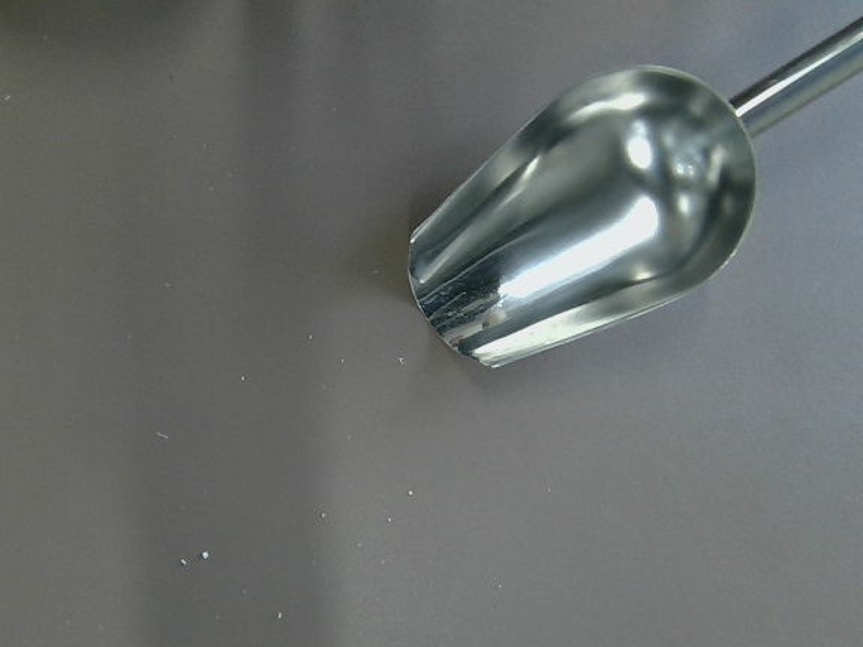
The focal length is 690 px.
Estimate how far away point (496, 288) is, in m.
0.301
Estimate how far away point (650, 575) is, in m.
0.324
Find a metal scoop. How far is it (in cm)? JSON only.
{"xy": [586, 214], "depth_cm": 28.9}
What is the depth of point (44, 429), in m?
0.328
